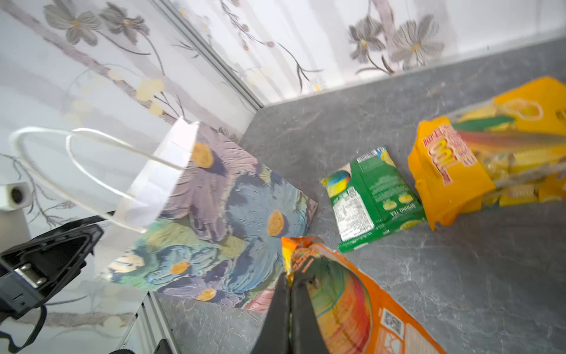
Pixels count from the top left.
(1) Towing the yellow-orange packet near (478, 159) and the green packet near (373, 196) away from the lens together, is the yellow-orange packet near (478, 159) the trailing one?
Solution: yes
(2) Would a robot that believes the green packet near (373, 196) is further right than the yellow-orange packet near (478, 159) in this view be mistaken?
Solution: yes
(3) Numbering the items starting from the image's right edge, which gets number 1, the green packet near (373, 196) or the yellow-orange packet near (478, 159)?
Solution: the yellow-orange packet
(4) Compared with the green packet near (373, 196), does the yellow-orange packet near (478, 159) need the focus ring turned more toward infinity?
Solution: no
